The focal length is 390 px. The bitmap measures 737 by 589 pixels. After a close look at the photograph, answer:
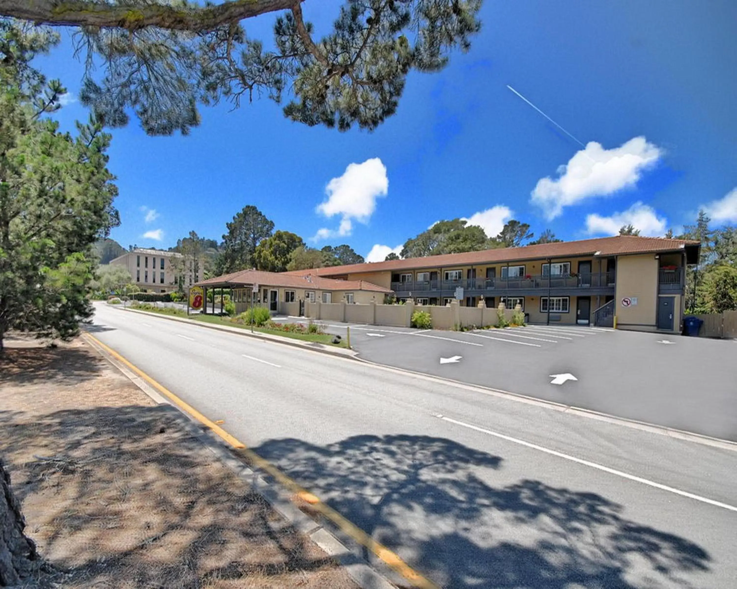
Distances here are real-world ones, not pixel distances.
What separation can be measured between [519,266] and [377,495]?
120 ft

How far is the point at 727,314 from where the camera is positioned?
27672mm

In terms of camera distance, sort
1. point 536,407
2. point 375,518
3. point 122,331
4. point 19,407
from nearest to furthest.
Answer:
1. point 375,518
2. point 19,407
3. point 536,407
4. point 122,331

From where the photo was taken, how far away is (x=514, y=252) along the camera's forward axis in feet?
124

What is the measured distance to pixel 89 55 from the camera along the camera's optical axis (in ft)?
18.6

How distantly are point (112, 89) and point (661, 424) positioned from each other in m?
10.6

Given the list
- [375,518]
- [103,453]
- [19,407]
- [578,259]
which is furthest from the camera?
[578,259]

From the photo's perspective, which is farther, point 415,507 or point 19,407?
point 19,407

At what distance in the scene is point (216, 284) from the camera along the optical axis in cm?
3441

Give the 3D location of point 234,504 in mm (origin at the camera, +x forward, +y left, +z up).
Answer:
(3393, 1166, -1826)

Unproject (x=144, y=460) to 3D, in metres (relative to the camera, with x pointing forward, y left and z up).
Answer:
(4.22, 2.43, -1.80)

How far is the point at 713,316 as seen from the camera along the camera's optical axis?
1126 inches

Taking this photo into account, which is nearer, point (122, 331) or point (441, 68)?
point (441, 68)

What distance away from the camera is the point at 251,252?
232ft

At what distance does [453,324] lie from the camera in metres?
23.6

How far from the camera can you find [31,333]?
40.6 ft

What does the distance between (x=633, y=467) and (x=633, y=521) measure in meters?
1.53

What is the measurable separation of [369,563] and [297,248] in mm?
62194

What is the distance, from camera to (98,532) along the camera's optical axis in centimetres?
288

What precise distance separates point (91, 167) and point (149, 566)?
9.63m

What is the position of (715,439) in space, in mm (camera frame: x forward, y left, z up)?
(6090, -5411, -2262)

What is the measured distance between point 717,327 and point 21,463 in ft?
124

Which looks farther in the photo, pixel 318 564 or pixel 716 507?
pixel 716 507
